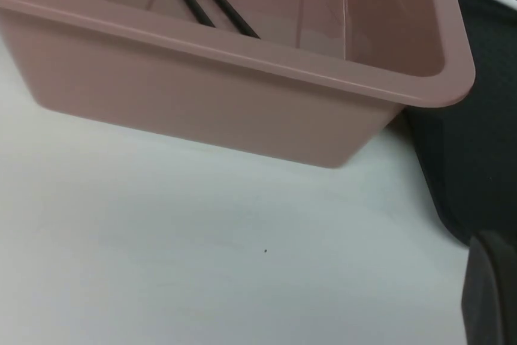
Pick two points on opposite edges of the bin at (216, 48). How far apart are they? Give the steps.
Actual size ~ 20.3 cm
Opposite edges: (3, 40), (468, 40)
Apparent size = 468 - 3 = 465 px
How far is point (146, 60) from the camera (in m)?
0.23
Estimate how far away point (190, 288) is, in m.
0.23
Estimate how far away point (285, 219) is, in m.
0.27
